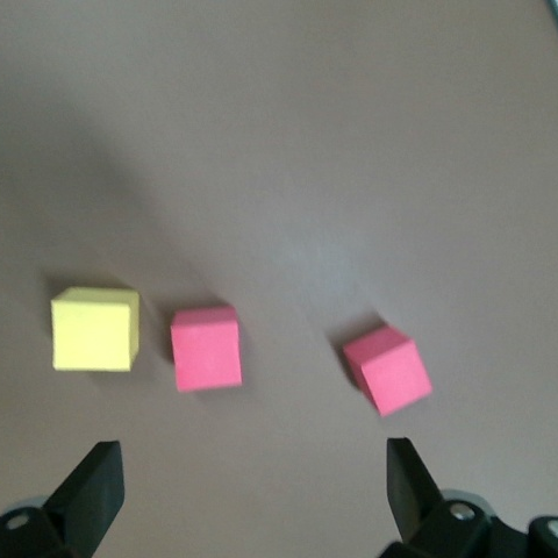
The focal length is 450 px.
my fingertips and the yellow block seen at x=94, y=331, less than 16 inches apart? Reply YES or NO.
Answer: YES
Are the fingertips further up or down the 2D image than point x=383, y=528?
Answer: up
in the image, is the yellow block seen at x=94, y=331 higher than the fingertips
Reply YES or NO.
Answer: YES
